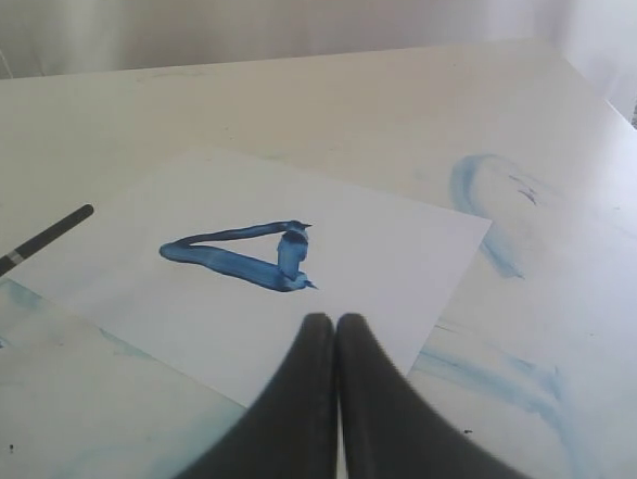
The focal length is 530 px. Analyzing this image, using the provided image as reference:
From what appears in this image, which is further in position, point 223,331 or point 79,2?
point 79,2

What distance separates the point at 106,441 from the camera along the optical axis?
285 millimetres

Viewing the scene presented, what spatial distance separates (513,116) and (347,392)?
0.49 meters

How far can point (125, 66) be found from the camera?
0.81 metres

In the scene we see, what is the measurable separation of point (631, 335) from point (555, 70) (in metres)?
0.39

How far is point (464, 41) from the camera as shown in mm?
753

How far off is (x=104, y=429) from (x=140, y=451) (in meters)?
0.03

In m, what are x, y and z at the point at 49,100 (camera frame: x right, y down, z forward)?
(-0.329, -0.170, 0.655)

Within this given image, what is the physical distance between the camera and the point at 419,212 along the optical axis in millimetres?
413

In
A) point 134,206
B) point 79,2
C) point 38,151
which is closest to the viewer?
point 134,206

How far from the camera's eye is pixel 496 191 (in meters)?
0.42

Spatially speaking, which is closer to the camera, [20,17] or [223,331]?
[223,331]

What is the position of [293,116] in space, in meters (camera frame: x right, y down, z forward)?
(-0.027, -0.131, 0.564)

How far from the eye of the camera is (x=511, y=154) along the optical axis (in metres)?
0.47

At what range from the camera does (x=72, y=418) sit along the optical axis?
29.8 centimetres

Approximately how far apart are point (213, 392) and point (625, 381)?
0.720ft

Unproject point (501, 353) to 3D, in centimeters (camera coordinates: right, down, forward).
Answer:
(10.3, 6.4, 30.4)

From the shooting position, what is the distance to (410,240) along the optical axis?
0.39m

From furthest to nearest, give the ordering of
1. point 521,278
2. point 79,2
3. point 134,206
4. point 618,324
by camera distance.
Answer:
point 79,2 → point 134,206 → point 521,278 → point 618,324

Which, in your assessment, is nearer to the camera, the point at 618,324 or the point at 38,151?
the point at 618,324

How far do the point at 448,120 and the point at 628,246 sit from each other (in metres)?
0.22

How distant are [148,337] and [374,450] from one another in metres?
0.29

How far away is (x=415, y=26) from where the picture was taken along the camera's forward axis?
74.4cm
